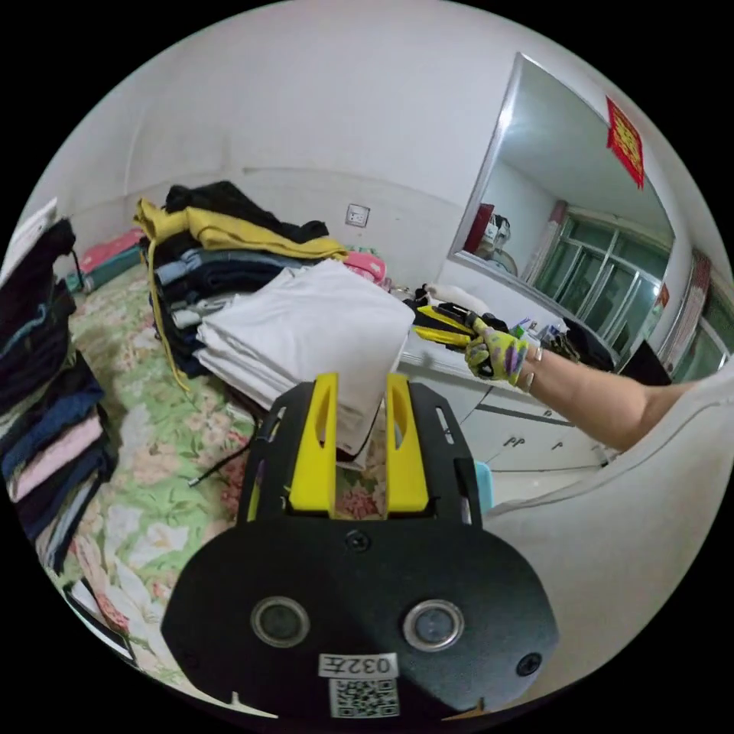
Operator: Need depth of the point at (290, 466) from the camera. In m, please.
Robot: around 0.070 m
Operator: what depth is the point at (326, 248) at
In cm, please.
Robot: around 41.6 cm
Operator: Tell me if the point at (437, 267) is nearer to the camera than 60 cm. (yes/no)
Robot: no
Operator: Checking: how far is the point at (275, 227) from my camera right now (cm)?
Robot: around 31.6 cm
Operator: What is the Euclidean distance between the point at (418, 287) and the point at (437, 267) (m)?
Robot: around 0.140 m
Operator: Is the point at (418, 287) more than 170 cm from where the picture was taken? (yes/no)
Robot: no
